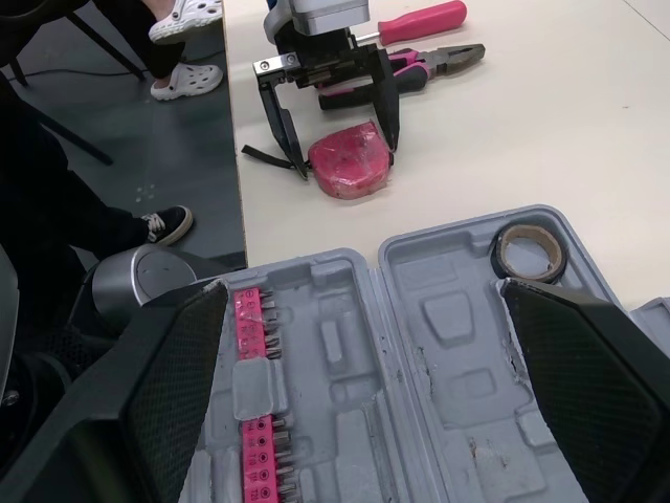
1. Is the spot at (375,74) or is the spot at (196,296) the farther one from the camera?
the spot at (375,74)
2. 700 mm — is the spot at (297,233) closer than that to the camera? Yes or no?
yes
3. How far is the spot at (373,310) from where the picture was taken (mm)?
238 mm
